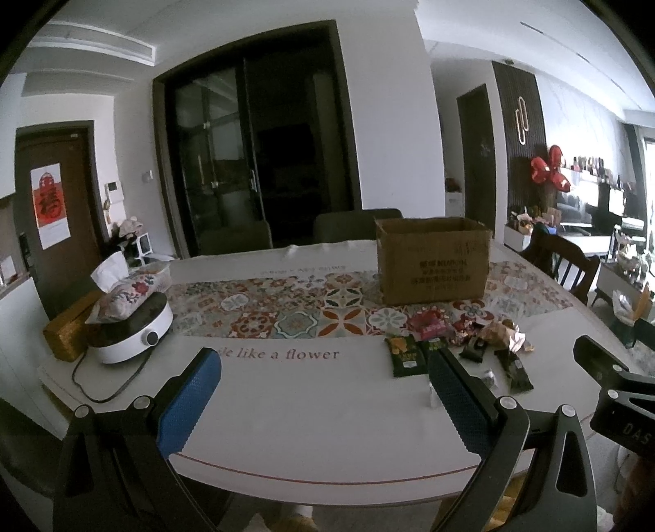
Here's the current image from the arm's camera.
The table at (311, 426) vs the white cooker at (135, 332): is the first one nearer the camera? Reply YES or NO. YES
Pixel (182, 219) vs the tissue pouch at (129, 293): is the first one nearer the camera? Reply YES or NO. NO
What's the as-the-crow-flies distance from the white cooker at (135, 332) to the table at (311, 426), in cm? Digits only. 39.2
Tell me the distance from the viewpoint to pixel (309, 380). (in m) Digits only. 0.351
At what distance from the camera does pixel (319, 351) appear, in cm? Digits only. 41.1
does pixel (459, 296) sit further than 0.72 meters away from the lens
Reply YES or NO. NO
